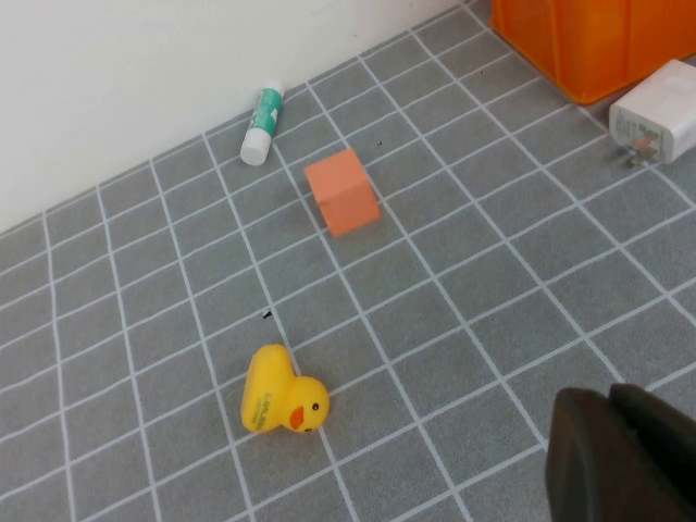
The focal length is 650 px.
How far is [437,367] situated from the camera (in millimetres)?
364

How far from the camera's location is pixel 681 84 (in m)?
0.401

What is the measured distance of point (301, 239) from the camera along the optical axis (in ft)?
1.495

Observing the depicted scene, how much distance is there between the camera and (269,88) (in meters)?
0.549

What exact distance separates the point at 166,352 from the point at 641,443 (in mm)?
374

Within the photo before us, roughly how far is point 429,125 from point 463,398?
0.225 m

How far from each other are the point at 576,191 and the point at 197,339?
258 millimetres

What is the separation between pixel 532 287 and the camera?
1.237ft

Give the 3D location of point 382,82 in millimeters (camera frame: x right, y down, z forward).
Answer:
(31, -154, 537)

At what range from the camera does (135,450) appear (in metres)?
0.390

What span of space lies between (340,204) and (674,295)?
200 mm

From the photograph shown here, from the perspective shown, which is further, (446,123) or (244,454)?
(446,123)

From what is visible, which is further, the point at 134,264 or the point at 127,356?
the point at 134,264

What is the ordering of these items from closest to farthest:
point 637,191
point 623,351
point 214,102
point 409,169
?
point 623,351, point 637,191, point 409,169, point 214,102

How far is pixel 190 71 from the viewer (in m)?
0.528

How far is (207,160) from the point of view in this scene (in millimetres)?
542

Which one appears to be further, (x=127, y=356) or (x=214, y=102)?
(x=214, y=102)

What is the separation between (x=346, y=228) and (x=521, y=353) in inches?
5.87

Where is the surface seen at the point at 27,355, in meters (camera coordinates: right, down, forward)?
(-0.222, 0.059, 0.466)

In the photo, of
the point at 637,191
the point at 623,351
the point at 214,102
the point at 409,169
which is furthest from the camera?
the point at 214,102

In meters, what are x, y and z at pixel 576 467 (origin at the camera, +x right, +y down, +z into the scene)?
(0.033, 0.028, 0.094)

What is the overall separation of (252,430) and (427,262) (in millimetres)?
148

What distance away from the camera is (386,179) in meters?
0.466
